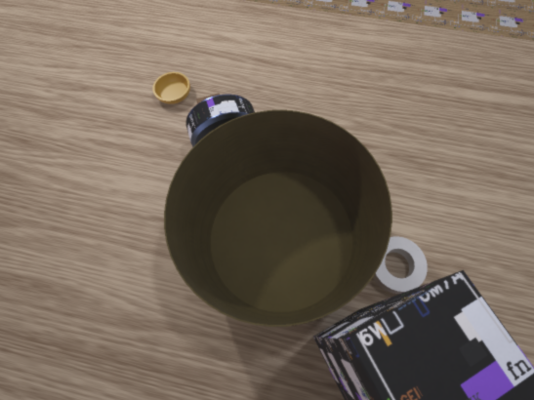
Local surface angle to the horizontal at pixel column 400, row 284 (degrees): 0
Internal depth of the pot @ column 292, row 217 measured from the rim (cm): 11
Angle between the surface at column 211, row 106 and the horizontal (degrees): 8
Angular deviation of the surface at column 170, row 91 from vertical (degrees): 90
